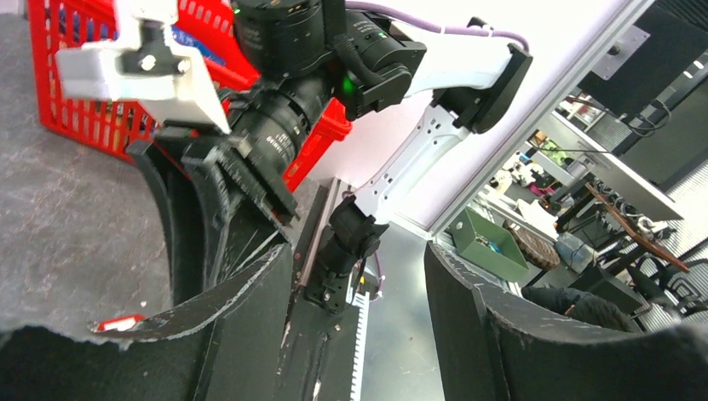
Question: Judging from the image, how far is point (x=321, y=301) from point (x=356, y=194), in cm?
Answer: The direct distance between point (x=321, y=301) and point (x=356, y=194) works out to 18.1 centimetres.

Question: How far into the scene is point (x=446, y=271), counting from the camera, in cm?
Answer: Seen from the camera, point (x=446, y=271) lies at a depth of 10.9 centimetres.

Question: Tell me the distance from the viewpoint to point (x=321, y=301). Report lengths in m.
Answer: The camera sees point (x=321, y=301) at a depth of 0.589 metres.

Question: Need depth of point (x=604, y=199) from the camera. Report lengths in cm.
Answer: Point (x=604, y=199) sits 318.3 centimetres from the camera.

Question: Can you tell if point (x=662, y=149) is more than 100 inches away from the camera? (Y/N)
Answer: Y

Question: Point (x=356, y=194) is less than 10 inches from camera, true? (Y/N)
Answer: N

